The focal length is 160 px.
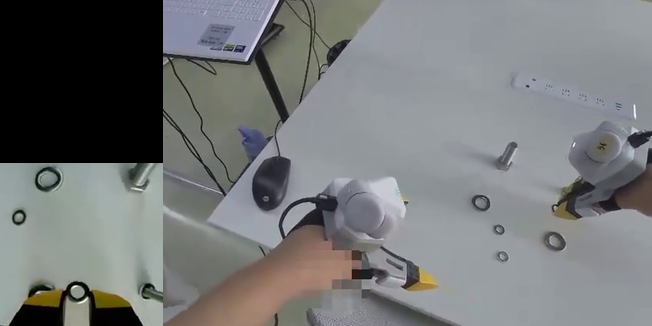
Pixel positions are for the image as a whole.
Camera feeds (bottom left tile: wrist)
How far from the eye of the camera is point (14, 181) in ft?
0.60

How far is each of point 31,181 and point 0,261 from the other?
0.10 meters

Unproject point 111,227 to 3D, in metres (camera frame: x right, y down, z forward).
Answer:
(0.033, -0.018, 0.177)

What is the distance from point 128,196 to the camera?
0.18m

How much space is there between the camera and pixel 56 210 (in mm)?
179

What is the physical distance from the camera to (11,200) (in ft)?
0.59

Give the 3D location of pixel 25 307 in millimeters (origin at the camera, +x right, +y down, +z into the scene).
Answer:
(-31, 37, 84)

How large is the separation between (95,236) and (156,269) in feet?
0.26

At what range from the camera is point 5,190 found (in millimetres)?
182

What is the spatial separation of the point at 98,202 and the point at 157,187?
8.3 cm

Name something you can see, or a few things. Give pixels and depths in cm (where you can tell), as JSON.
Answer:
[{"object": "large washer", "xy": [40, 290]}, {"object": "small bolt", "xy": [157, 296], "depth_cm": 13.5}]

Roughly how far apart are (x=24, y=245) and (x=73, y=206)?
0.07 meters

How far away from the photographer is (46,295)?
0.325 feet

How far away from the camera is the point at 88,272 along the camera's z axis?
17.1 cm

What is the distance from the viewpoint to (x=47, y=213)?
0.18m
